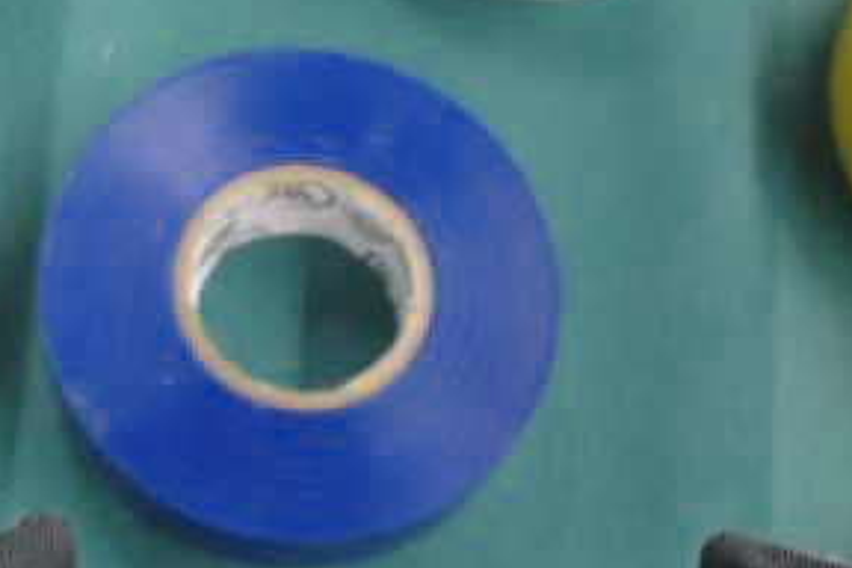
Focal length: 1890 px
the blue tape roll grasp width	7.4 cm
the blue tape roll distance from lens	27.3 cm
